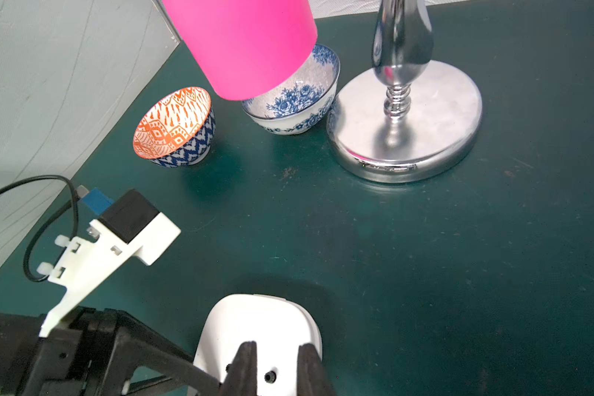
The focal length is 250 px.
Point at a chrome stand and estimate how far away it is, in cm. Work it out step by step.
Location: (403, 127)
Opposite edges: (361, 73), (477, 129)
Size in pixels = √((477 − 361)² + (129 − 73)²) = 129 px
Actual size ≈ 14.0 cm
Distance from the camera = focal length × actual size ÷ size in pixels = 250 × 14.0 ÷ 129 = 27.1 cm
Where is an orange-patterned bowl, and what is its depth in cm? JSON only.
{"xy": [173, 134], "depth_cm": 38.8}
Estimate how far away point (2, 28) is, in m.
0.371
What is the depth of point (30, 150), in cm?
42.8
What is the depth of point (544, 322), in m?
0.169
